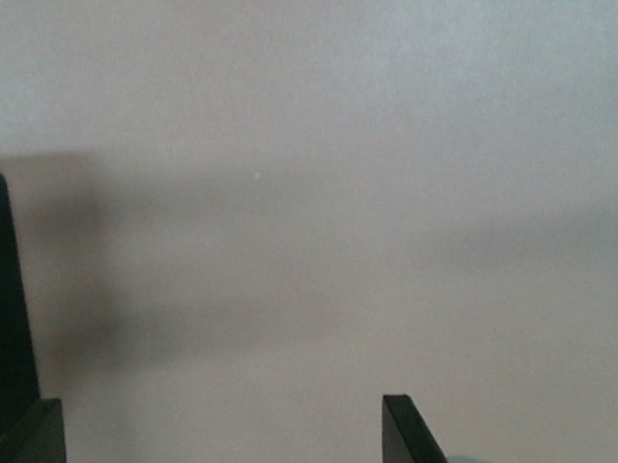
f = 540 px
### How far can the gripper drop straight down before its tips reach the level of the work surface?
approximately 19.3 centimetres

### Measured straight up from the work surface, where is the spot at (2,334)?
approximately 4.1 centimetres

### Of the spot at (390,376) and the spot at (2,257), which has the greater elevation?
the spot at (2,257)

